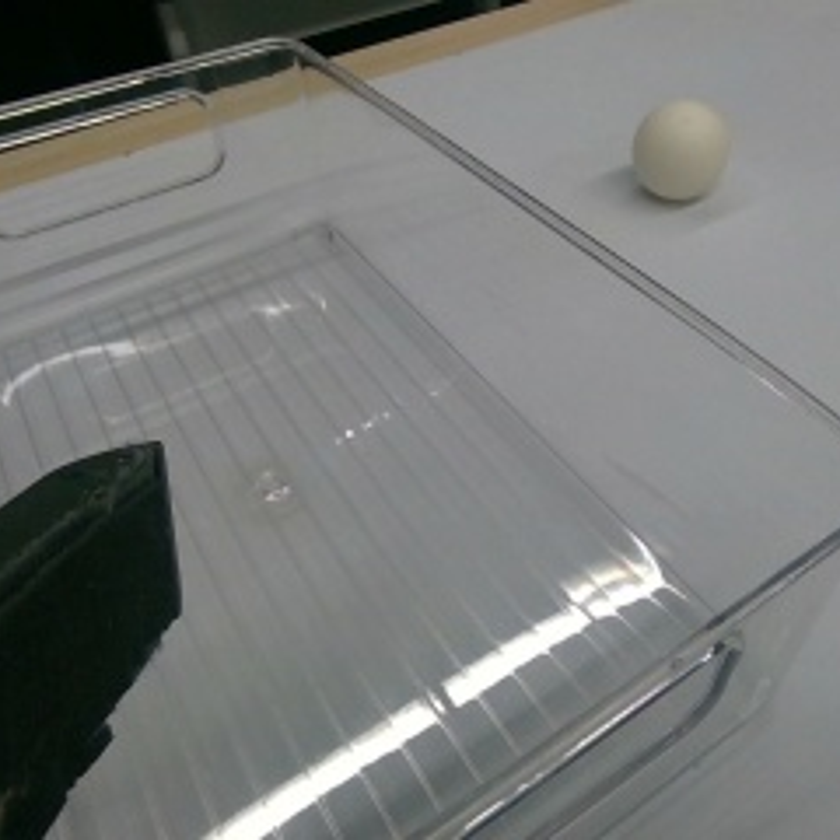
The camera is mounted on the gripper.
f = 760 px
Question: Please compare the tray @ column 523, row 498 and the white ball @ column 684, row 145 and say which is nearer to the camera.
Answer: tray

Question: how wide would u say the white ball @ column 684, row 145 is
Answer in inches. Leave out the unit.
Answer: 1.5

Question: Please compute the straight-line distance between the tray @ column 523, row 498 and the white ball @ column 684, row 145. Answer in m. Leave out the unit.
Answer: 0.174

